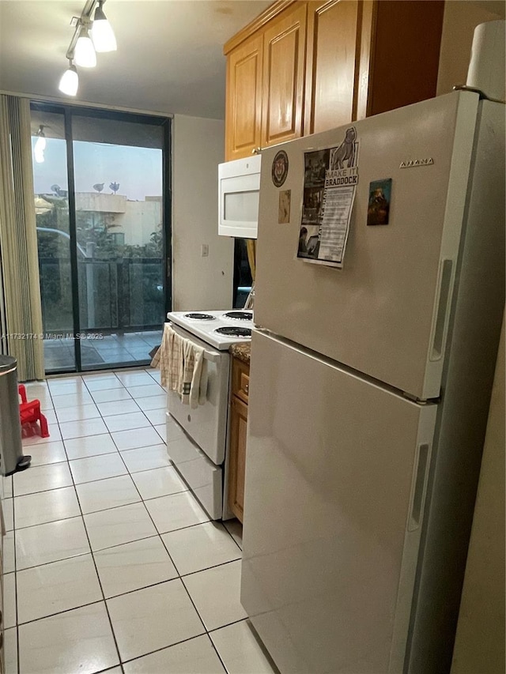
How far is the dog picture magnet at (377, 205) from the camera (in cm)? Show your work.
Edge pixels: (381, 180), (377, 226)
Actual size ≈ 9.3 cm
Size in pixels = √((381 - 377)² + (226 - 180)²) = 46 px
Focal length ≈ 480 px
Distance = focal length · actual size / size in pixels = 480 · 9.3 / 46 = 97.0 cm
